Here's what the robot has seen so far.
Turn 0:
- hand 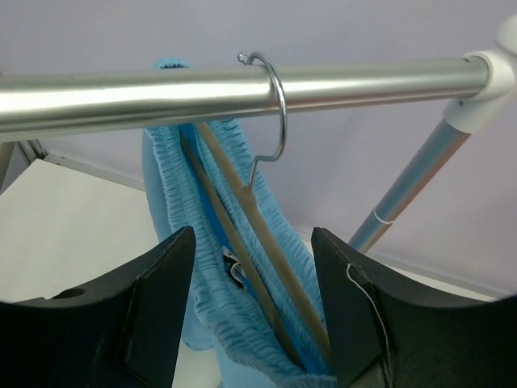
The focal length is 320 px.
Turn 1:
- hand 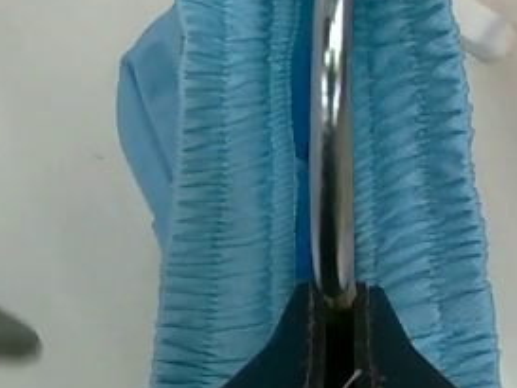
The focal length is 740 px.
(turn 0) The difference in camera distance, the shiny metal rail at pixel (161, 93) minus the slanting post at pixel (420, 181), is -13.2cm.
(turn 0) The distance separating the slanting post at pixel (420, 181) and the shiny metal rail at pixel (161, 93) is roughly 20.3cm.
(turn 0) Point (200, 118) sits 11.3cm from the camera.
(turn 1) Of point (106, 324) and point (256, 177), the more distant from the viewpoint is point (106, 324).
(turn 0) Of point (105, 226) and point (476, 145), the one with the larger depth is point (105, 226).
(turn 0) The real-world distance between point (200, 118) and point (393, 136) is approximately 39.6cm.
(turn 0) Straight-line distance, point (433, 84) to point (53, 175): 72.0cm.
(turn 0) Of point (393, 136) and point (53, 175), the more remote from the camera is point (53, 175).
